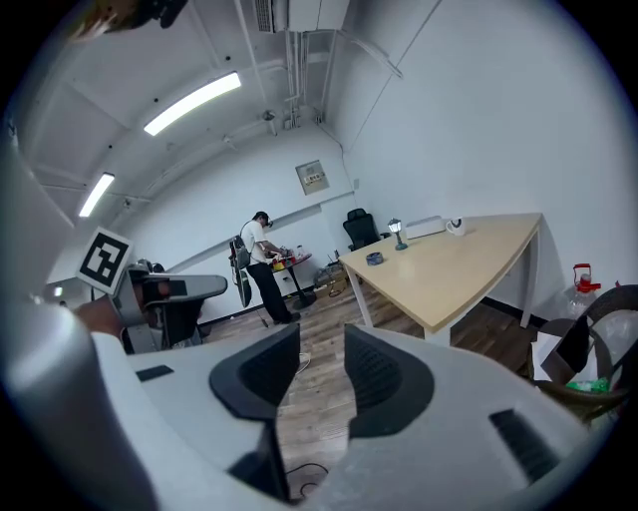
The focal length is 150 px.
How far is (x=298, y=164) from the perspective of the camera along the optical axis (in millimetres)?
2447

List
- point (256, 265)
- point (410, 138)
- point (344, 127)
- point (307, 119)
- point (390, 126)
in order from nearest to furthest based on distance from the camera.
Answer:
point (410, 138), point (390, 126), point (256, 265), point (344, 127), point (307, 119)

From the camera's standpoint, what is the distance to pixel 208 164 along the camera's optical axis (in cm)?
228.0

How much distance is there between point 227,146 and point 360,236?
296.7cm

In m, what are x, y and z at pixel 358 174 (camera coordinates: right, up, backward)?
(0.646, 1.266, -2.304)

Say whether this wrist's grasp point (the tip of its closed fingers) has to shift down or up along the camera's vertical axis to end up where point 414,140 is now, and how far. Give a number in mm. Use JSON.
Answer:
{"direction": "up", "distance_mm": 1013}

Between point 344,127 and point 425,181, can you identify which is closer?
point 425,181

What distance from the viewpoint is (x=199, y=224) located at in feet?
7.84

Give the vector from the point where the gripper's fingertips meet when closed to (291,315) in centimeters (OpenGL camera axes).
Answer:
(-38.3, -86.3, -184.7)

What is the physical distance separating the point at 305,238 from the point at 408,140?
2086 millimetres

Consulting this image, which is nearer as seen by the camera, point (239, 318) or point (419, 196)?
point (419, 196)

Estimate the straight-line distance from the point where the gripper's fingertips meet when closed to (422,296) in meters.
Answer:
0.40

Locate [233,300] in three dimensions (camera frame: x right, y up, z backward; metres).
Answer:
(-1.696, -1.008, -2.631)

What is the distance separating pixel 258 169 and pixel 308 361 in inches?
115.02

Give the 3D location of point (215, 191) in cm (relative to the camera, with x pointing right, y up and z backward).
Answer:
(-194.0, 109.7, -236.0)

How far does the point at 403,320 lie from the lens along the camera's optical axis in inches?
46.82

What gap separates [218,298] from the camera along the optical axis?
8.515 feet

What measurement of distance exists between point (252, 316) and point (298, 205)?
7.163 feet

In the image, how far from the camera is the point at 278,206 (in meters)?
2.50

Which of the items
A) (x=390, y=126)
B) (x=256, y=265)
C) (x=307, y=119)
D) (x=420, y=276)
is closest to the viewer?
(x=420, y=276)

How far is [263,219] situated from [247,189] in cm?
102.2

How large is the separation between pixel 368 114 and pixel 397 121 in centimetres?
50.2

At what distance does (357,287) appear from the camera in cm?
122.0

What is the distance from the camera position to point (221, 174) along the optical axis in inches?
91.95

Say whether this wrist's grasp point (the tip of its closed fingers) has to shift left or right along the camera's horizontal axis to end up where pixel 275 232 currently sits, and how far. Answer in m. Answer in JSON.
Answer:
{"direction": "left", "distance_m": 0.790}

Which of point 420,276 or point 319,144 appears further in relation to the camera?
point 319,144

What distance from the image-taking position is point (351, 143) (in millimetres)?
2040
